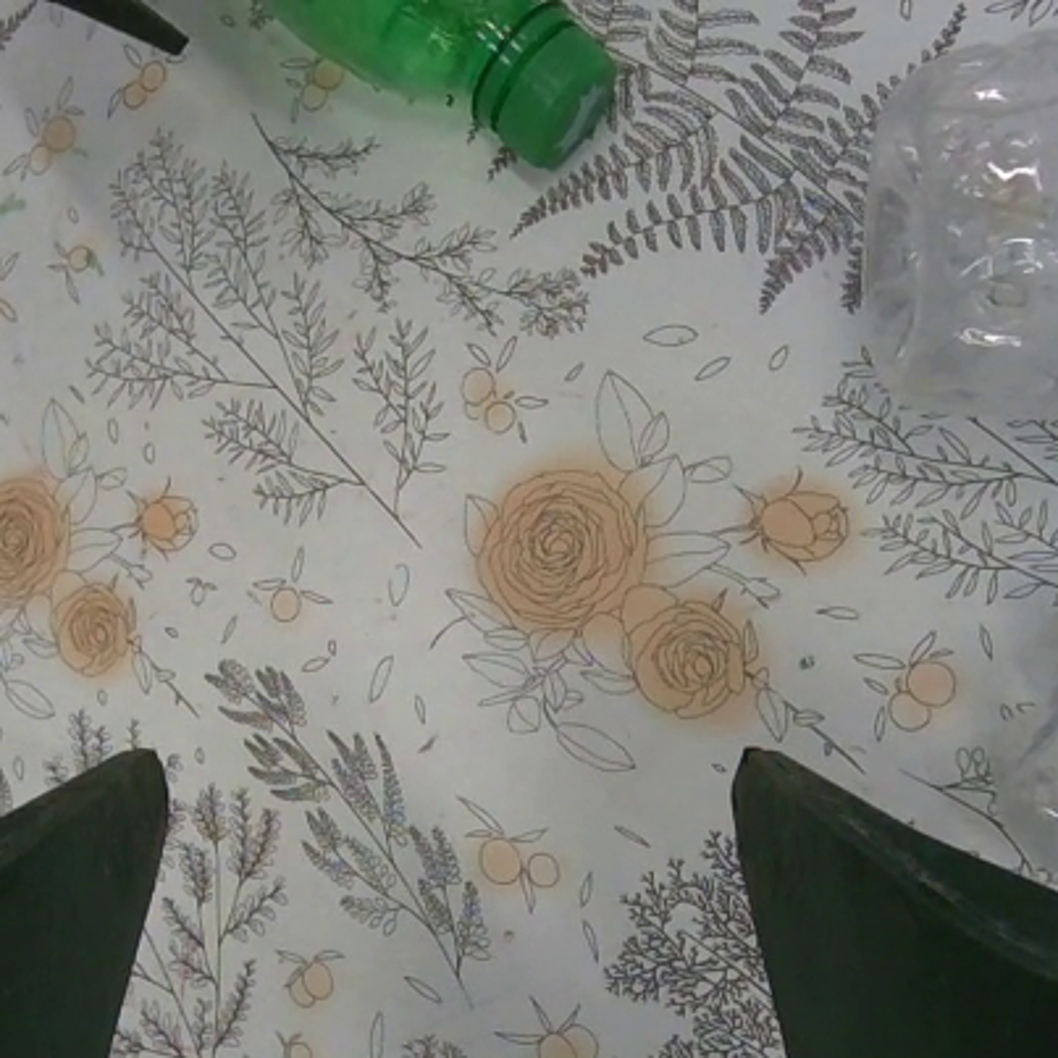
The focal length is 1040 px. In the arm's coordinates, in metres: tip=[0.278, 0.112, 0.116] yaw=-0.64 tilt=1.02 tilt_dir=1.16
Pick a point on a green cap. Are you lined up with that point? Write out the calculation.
Green cap: at (547, 85)
Where the gripper would land, going straight down: (600, 766)
Error right in the picture ≈ -0.003 m
Error up in the picture ≈ 0.153 m
Picture right, in the arm's axes = (cos(yaw), sin(yaw)) = (cos(-0.64), sin(-0.64)) = (0.802, -0.597)
Picture up, in the arm's axes = (-sin(yaw), cos(yaw)) = (0.597, 0.802)
Move = error right · picture right + error up · picture up = -0.003 · (0.802, -0.597) + 0.153 · (0.597, 0.802) = (0.089, 0.124) m
Goal = tip + move = (0.278, 0.112) + (0.089, 0.124) = (0.367, 0.236) m
Length of the move = √(0.089² + 0.124²) = 0.153 m
Lined up (within 0.02 m)? 0.153 ≥ 0.02, so no
